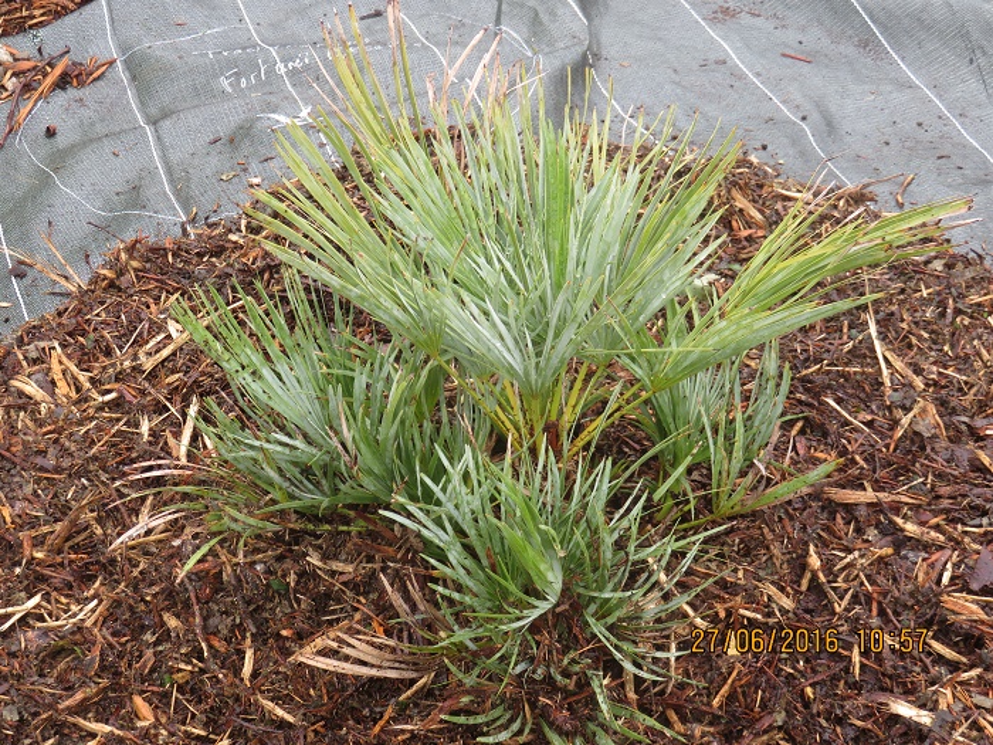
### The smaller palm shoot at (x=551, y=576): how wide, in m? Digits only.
0.324

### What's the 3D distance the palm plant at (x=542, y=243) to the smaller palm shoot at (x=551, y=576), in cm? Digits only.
34.2

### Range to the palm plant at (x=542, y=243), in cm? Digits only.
139.7

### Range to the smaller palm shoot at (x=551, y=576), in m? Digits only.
1.317

